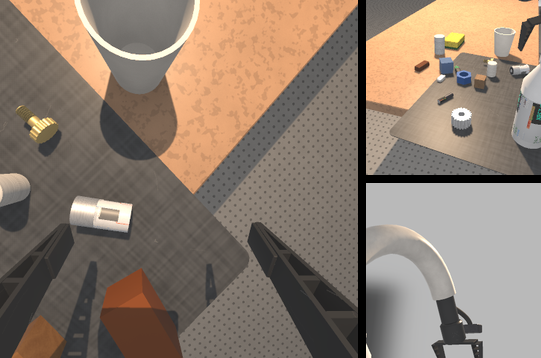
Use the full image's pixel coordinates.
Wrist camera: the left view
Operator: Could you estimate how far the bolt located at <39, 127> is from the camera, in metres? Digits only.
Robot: 0.147
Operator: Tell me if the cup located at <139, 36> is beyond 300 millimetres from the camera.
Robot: No.
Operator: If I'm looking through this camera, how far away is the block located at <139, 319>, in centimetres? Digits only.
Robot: 16.0
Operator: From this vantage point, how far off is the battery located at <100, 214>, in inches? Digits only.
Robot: 6.3
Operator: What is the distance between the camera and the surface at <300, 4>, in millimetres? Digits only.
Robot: 216
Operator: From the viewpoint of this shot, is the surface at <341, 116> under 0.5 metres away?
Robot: No.
